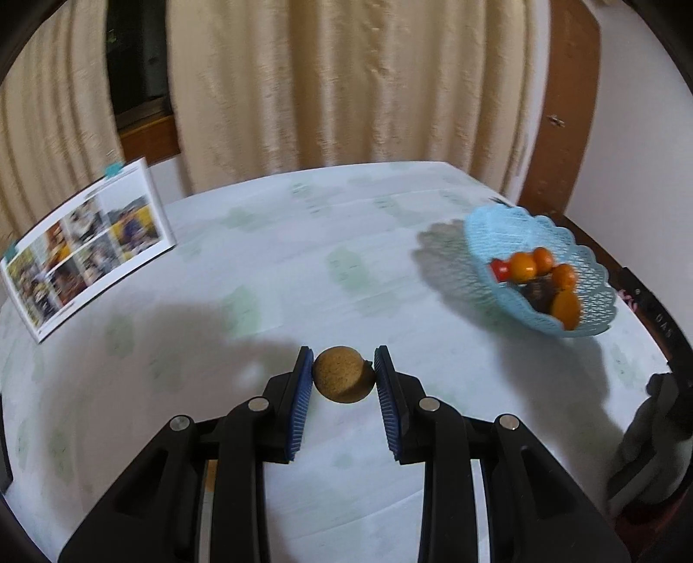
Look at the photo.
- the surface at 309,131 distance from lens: 60 cm
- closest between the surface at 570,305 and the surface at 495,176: the surface at 570,305
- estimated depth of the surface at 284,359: 21 cm
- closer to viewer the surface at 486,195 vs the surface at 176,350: the surface at 176,350
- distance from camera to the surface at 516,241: 31 cm
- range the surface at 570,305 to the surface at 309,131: 66 cm
